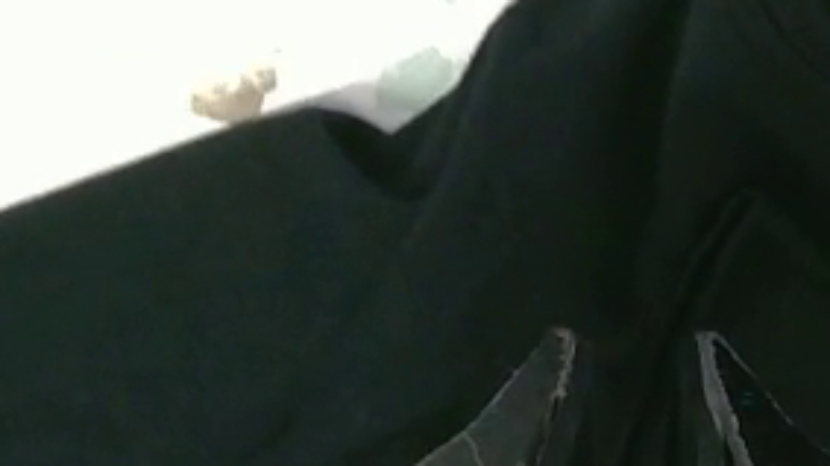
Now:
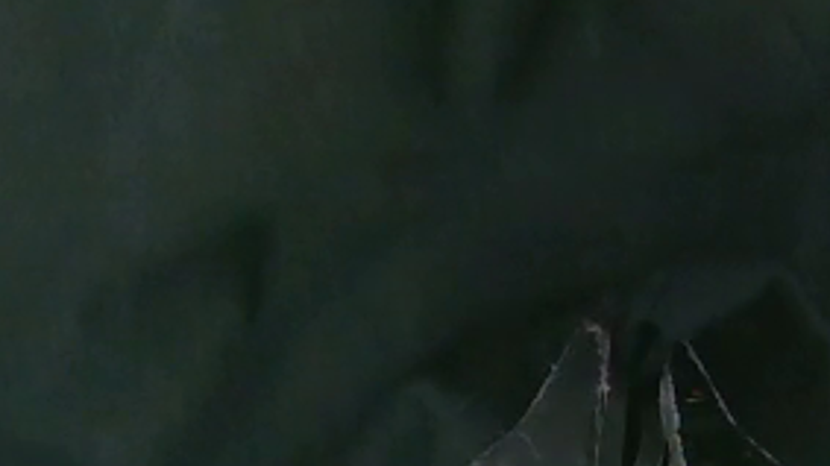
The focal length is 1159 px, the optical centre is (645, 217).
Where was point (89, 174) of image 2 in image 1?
[326, 393]
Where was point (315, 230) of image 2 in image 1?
hidden
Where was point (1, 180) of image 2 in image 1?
[246, 391]
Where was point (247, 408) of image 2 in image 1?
out of view
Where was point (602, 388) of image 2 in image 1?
on the gripper
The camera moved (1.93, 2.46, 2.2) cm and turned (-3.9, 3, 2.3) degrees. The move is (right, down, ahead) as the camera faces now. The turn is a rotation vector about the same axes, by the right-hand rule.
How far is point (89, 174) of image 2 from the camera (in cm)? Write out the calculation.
In image 1: (326, 393)
Lens distortion: small
Without the rotation = (326, 393) rotated by (3.9, -3, -2.3) degrees = (269, 329)
Shift in x = 269 − 89 = 180 px
Pixels from centre = 269 − 645 = -376 px
Depth = (focal length × move right − pixels from centre × move ahead) ÷ shift = (1159 × 1.93 − (-376) × 2.2) ÷ 180 = (2236.87 − (-827.2)) ÷ 180 = 3064.07 ÷ 180 = 17.0 cm
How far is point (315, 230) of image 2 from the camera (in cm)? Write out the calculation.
In image 1: hidden, so can't triangulate
Depth by eye ≈ 16.0 cm
